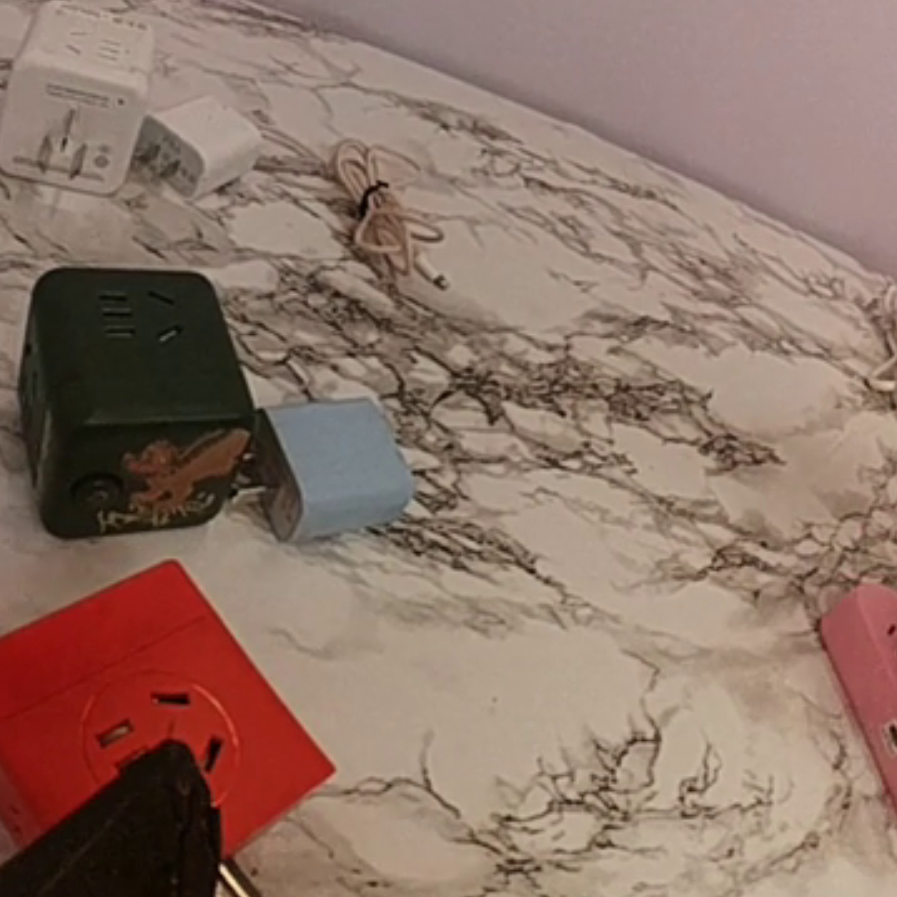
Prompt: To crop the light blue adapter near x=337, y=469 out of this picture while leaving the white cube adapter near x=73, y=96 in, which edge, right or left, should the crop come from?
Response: right

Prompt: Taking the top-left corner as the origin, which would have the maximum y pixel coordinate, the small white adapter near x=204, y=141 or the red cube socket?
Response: the red cube socket

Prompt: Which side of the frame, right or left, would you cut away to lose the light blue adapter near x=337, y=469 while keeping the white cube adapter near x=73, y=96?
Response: right

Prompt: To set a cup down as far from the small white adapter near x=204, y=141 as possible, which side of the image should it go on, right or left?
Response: right

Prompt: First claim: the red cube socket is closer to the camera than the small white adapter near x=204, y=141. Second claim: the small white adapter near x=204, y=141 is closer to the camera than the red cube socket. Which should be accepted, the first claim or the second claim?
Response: the first claim

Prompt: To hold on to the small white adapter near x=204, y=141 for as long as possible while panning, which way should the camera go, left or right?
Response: left

